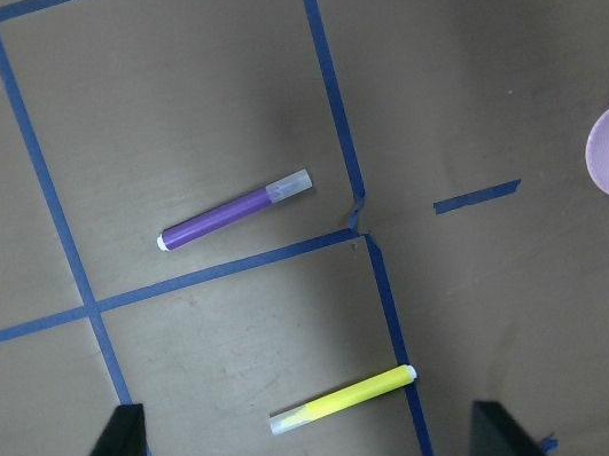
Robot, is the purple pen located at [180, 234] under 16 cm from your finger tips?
No
